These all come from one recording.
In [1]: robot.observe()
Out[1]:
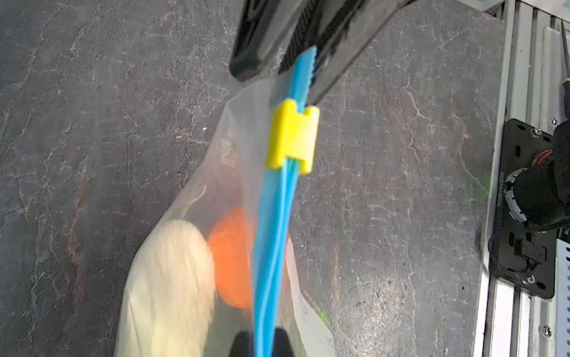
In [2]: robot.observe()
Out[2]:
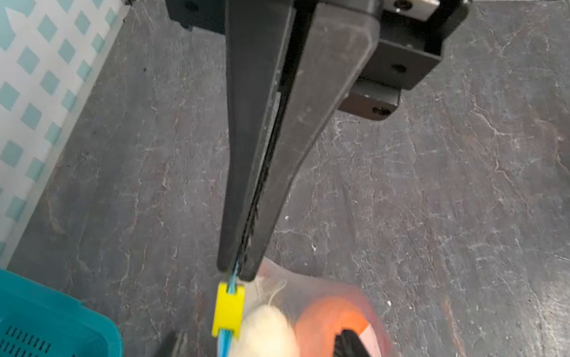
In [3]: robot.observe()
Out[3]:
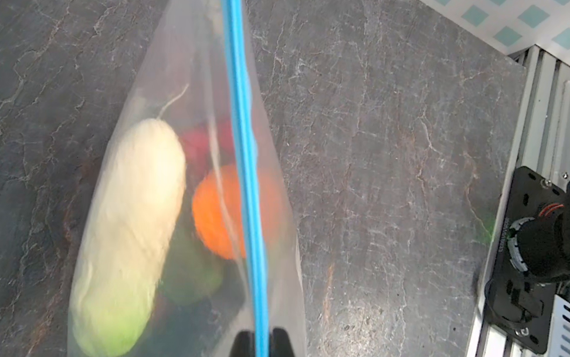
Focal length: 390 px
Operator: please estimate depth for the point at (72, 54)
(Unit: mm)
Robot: It's 408 mm away.
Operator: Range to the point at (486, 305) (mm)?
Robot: Looks like 467 mm.
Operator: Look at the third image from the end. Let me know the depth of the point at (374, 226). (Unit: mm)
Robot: Roughly 452 mm.
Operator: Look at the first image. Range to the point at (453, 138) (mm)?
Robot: Estimated at 513 mm.
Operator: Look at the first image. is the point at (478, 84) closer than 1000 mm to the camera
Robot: yes
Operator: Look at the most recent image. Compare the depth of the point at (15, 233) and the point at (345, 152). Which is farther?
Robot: It would be the point at (345, 152).
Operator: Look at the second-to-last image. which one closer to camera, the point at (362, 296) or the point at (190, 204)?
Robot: The nearer one is the point at (362, 296).
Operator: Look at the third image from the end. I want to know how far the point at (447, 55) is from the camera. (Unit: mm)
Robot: Its depth is about 553 mm.
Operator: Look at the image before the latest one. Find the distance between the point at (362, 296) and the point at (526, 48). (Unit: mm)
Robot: The distance is about 381 mm.
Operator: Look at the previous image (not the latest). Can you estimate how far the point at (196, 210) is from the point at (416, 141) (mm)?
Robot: approx 292 mm
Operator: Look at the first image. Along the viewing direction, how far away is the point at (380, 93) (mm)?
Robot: It's roughly 508 mm from the lens.
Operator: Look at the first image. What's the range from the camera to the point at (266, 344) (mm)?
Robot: Approximately 77 mm.
